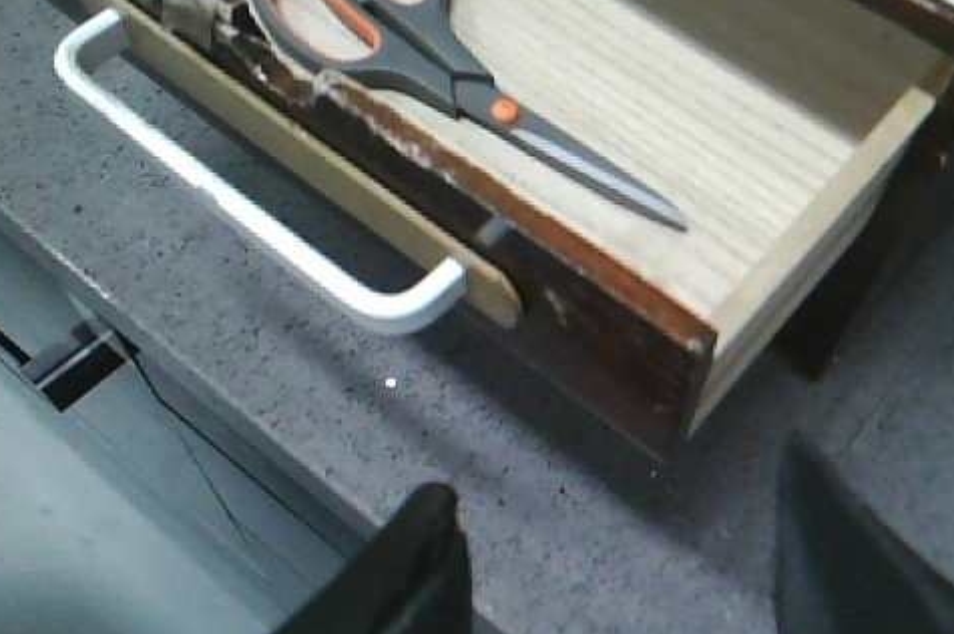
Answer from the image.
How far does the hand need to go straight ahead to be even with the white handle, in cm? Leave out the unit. 23.6
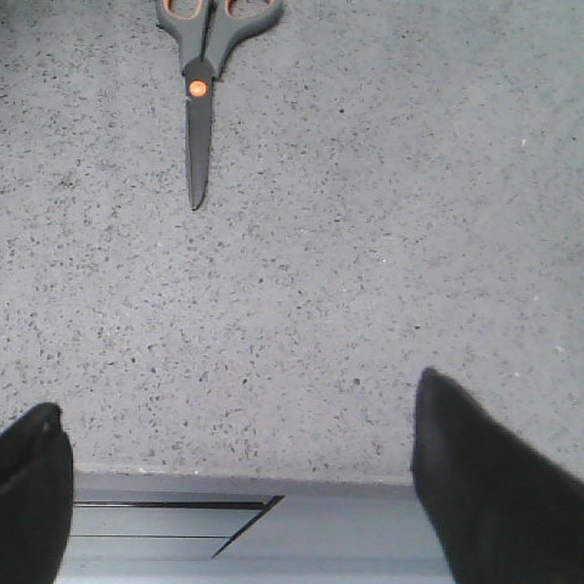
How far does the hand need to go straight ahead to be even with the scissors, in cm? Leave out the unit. 29.7
